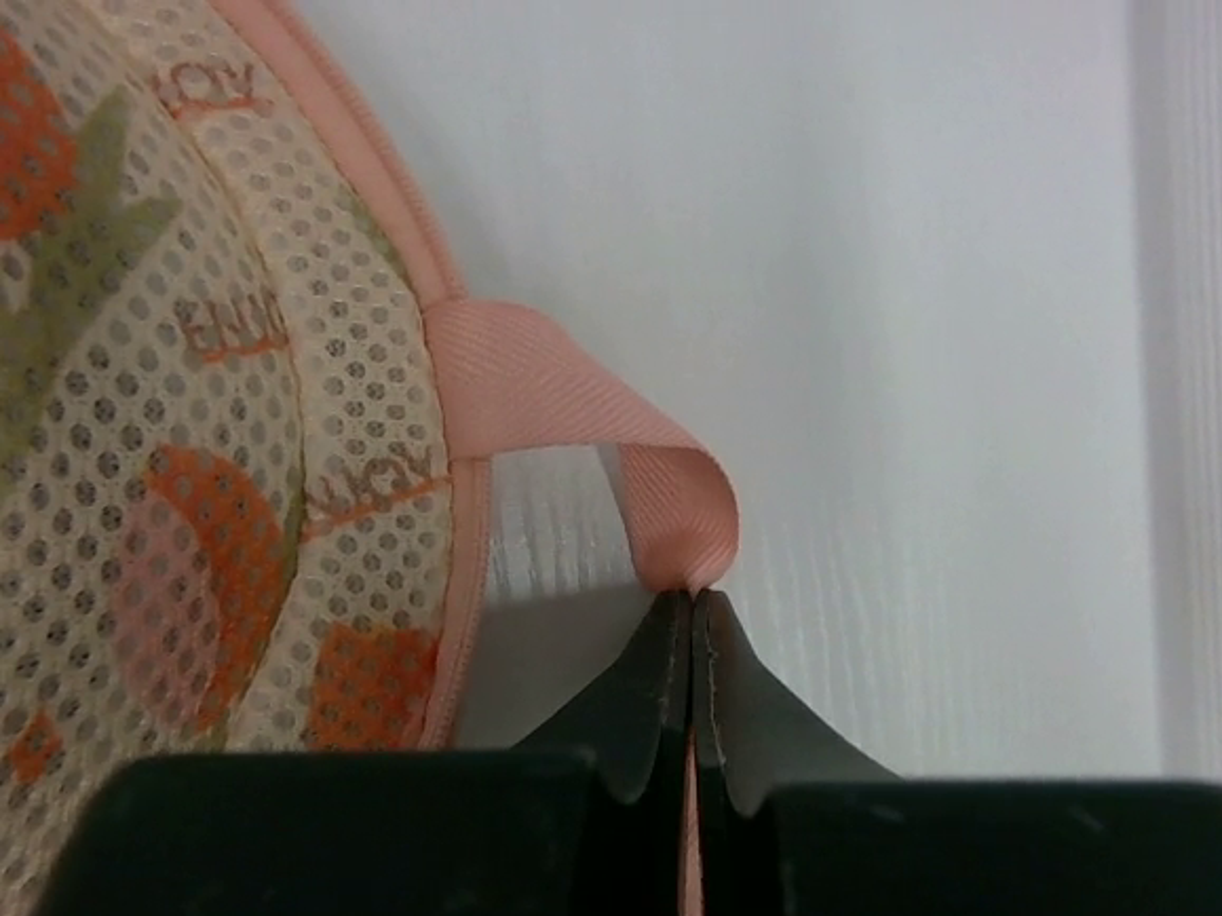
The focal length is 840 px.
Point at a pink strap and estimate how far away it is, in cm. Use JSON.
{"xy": [518, 385], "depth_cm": 13.3}
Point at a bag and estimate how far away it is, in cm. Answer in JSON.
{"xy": [260, 391], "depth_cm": 11.2}
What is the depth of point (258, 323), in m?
0.113
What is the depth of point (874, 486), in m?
0.175
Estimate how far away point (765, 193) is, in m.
0.164
